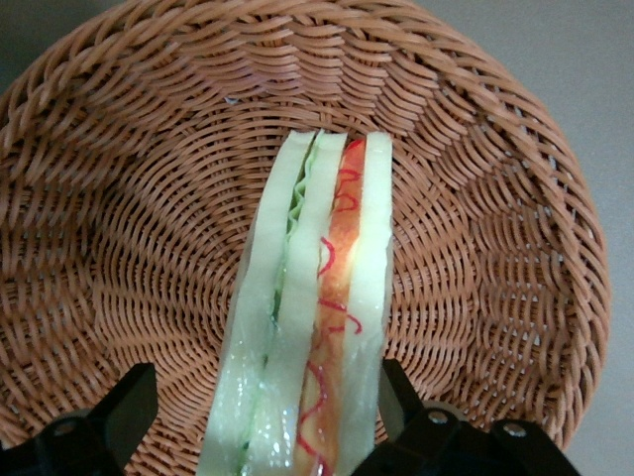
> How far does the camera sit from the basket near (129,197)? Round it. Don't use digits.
Twenty centimetres.
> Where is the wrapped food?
In the wicker basket
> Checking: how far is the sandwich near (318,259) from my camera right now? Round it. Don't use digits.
Fourteen centimetres.
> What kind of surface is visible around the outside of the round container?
It is a plain, smooth-looking grey surface.
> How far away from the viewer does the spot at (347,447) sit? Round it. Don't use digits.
Eleven centimetres.
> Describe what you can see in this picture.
A long wrapped sandwich, with pale bread, a green layer and an orange filling with red squiggles, is in a round brown woven basket. Two black gripper fingers reach in from the bottom edge, one on each side of the sandwich. A plain grey surface shows around the basket.
